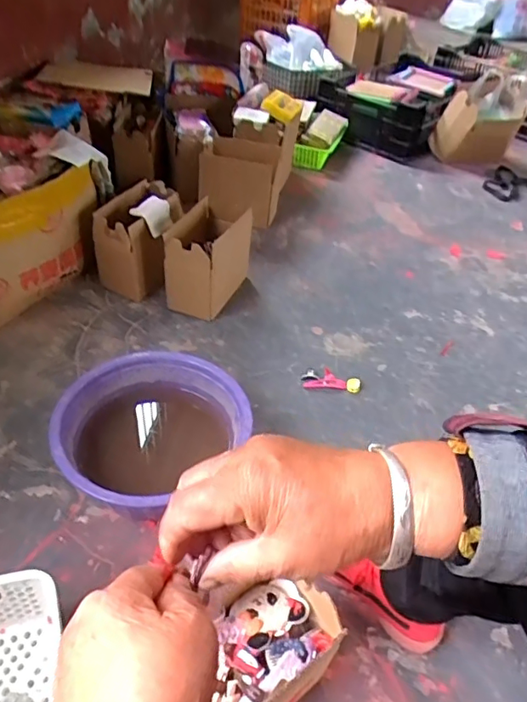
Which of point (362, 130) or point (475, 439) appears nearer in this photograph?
point (475, 439)

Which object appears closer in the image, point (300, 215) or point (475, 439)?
point (475, 439)

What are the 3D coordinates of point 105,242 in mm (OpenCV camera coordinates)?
(-335, -231, 1135)

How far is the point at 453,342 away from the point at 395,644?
667 millimetres

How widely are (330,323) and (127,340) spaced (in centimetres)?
44.6

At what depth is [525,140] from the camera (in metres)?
2.02

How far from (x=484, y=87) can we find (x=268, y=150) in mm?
884

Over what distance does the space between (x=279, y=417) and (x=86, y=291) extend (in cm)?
56.2

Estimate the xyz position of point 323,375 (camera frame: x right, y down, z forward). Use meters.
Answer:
(0.119, 0.048, 1.061)

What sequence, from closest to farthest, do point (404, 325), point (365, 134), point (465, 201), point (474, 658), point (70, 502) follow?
point (474, 658)
point (70, 502)
point (404, 325)
point (465, 201)
point (365, 134)

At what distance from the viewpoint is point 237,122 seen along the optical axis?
1.54 meters

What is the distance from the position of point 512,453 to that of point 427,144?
1.98 metres

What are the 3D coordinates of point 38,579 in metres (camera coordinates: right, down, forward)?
(-0.264, 0.268, 0.627)

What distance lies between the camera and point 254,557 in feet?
0.87

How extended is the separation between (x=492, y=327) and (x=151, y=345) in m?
0.77

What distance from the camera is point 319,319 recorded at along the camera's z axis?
3.958ft

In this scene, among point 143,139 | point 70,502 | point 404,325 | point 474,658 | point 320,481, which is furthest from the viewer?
point 143,139

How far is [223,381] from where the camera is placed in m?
0.90

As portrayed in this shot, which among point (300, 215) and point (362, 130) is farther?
point (362, 130)

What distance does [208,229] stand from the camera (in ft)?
3.98

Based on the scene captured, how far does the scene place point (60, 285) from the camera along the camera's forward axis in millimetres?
1173

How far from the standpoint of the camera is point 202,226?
119.3 centimetres

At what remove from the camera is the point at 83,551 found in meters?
0.77
